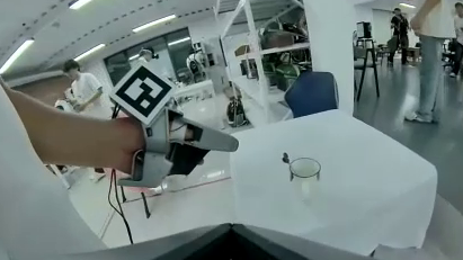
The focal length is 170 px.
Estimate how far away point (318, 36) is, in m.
1.078
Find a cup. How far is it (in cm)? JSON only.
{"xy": [303, 168], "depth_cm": 43.6}
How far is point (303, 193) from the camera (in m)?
0.400
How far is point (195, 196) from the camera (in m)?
1.516
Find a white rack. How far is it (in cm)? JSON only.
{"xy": [258, 111], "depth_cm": 243.9}
